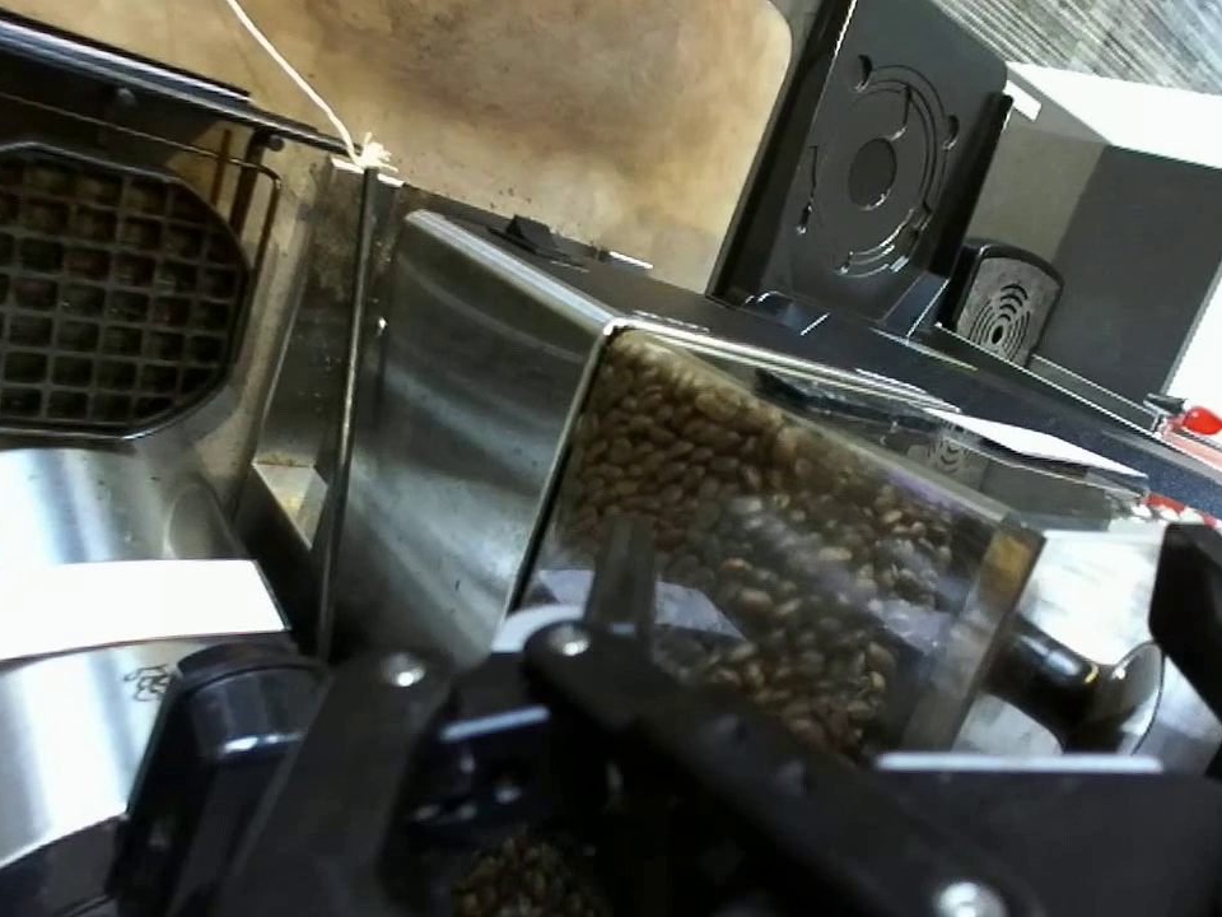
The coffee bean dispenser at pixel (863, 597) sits 0.210 metres from the camera.
